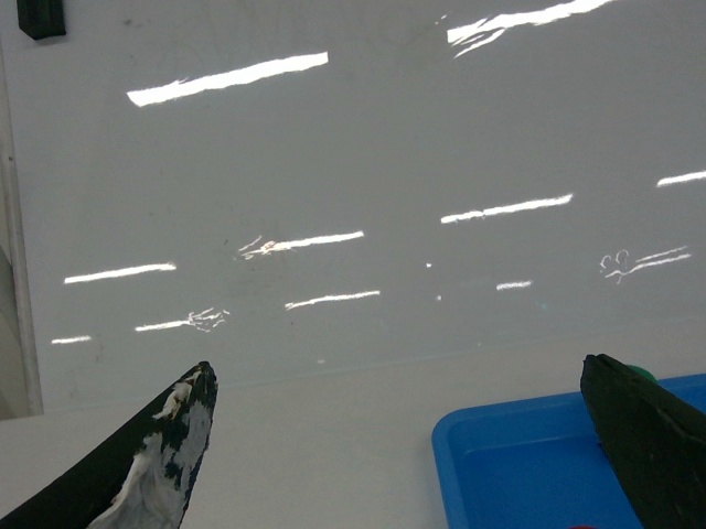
sensor-to-pixel column 629, row 283 distance (centimetres): 54.6
pixel column 242, row 208 depth (from camera) (centimetres): 59.4
pixel column 547, row 362 depth from viewpoint (centimetres): 50.4
camera-to-pixel column 120, row 438 distance (centimetres): 7.1
pixel column 89, row 25 camera depth (centimetres): 62.8
